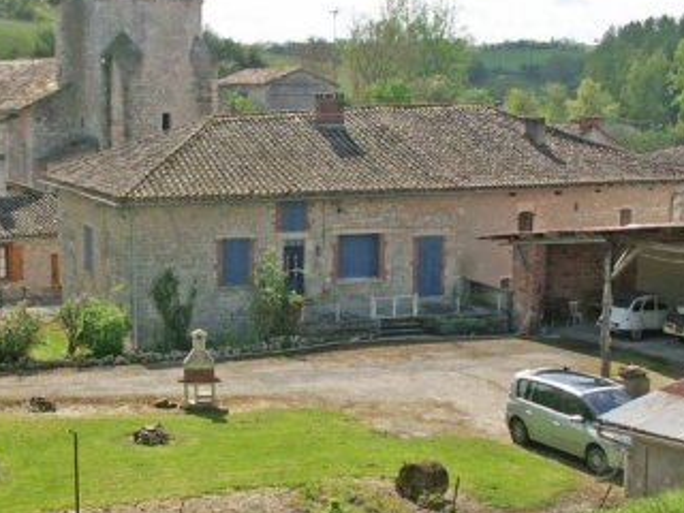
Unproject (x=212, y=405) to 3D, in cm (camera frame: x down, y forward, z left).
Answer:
(279, 2312, 243)

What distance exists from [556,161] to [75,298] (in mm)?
13887

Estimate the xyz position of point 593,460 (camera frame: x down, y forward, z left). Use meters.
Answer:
(3.20, 19.67, -3.90)

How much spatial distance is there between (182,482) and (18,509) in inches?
99.9

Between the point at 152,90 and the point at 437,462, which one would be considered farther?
the point at 152,90

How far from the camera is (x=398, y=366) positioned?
90.6 feet

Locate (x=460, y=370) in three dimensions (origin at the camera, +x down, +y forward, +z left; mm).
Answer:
(2483, 27089, -2545)

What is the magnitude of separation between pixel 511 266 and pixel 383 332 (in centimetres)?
440

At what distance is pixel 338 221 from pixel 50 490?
49.7 ft

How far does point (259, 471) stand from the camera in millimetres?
18659

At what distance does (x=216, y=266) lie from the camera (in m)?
30.3

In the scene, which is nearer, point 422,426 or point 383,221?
point 422,426

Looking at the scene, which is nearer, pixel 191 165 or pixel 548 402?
pixel 548 402

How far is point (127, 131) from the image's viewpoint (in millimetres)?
42388

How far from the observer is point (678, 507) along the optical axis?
8.77 m

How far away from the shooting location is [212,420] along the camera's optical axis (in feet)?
73.3

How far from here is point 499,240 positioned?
30.4m

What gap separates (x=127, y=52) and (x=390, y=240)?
47.3ft

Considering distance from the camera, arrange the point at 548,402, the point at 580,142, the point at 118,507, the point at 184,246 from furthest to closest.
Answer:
the point at 580,142, the point at 184,246, the point at 548,402, the point at 118,507

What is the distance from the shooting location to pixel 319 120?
3423 centimetres

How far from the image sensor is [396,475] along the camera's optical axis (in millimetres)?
18404

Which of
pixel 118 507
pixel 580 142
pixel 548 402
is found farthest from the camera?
pixel 580 142

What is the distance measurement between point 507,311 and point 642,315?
325cm
